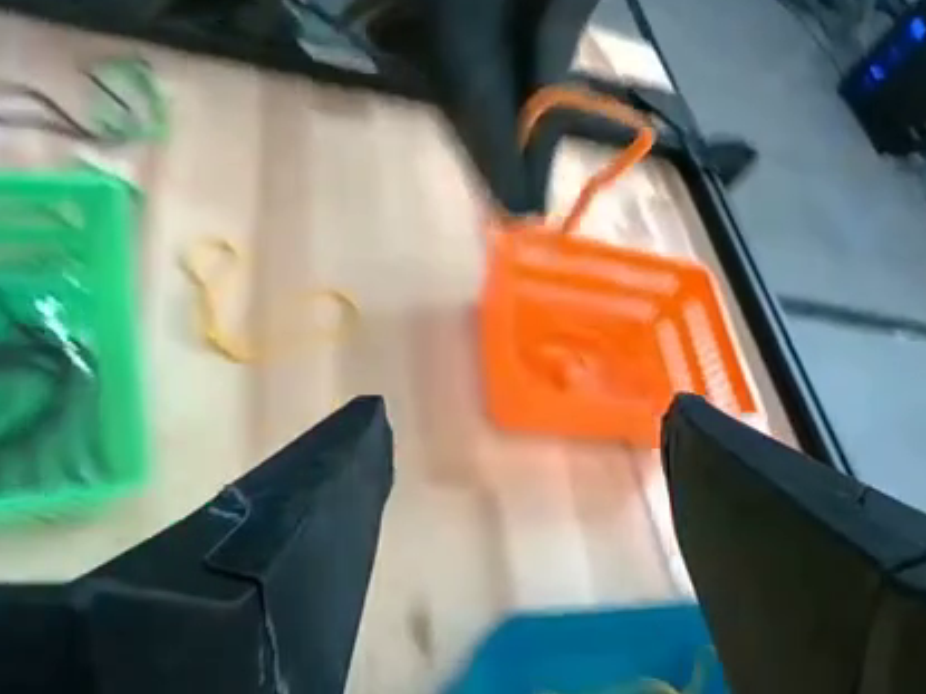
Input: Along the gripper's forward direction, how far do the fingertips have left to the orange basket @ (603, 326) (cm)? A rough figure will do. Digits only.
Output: 34
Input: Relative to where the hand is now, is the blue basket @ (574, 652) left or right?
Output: right
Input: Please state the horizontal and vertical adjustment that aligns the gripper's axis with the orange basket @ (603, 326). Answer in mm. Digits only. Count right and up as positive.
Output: 75, -121
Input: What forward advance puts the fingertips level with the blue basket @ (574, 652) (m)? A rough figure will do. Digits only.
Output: 0.15
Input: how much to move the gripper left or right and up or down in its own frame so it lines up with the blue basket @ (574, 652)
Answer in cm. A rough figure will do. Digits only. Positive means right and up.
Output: 4, -20
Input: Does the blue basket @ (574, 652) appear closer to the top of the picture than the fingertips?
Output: no
